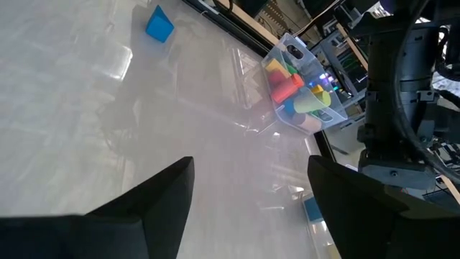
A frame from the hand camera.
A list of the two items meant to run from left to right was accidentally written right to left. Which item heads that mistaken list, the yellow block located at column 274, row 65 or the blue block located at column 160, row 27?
The yellow block
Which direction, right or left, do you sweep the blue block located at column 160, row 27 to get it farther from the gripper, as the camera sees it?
Left
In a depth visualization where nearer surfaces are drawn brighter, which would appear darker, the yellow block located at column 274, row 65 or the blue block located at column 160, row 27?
The yellow block
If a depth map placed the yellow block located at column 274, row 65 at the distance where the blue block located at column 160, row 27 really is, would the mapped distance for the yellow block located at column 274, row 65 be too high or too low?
Too low
